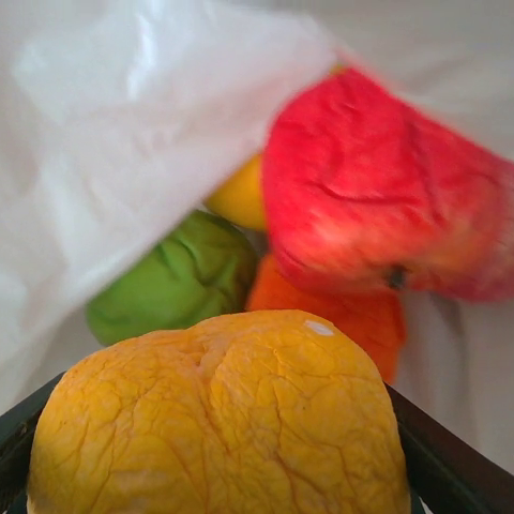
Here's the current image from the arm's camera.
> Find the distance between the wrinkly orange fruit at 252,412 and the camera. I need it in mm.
Close to 64 mm.
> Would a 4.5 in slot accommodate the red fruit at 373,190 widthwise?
yes
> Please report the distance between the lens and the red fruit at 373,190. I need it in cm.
Roughly 9.1 cm.
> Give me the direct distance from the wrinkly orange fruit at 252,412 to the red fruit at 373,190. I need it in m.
Close to 0.055 m.
